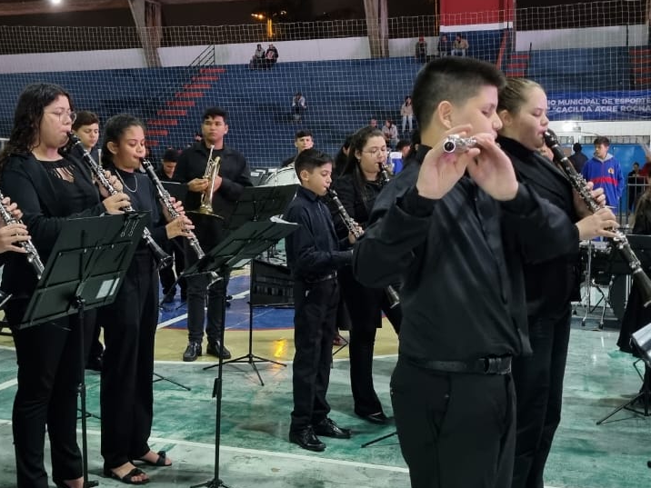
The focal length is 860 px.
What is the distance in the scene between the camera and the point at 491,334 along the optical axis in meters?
2.41

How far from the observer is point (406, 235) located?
7.34ft

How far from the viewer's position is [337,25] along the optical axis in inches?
898

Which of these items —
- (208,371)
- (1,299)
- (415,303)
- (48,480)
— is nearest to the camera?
(415,303)

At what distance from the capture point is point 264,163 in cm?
2041

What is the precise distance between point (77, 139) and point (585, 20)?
19.4 m

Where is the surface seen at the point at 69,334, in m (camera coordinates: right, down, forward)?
(-1.23, 0.44, 4.02)

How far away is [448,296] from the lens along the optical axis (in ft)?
7.91

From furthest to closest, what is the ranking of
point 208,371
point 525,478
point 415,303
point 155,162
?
point 155,162 > point 208,371 > point 525,478 > point 415,303

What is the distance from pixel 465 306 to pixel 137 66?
22.3 m

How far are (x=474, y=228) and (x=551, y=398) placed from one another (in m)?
1.72

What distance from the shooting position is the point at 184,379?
21.4ft

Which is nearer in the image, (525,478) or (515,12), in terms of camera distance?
(525,478)

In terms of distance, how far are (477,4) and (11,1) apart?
12923 millimetres

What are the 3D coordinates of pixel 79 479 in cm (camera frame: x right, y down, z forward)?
(-123, 118, 420)

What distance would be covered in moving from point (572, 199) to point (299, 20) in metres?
20.6

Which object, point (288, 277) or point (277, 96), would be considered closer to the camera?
point (288, 277)

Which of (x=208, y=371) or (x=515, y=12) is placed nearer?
(x=208, y=371)

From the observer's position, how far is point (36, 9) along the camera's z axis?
23.9 metres

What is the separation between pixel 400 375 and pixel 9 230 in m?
1.71

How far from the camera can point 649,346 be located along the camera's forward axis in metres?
2.64

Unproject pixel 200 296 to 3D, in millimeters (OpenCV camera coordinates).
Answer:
(-1076, 453, 7300)

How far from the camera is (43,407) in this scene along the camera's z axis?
387 centimetres
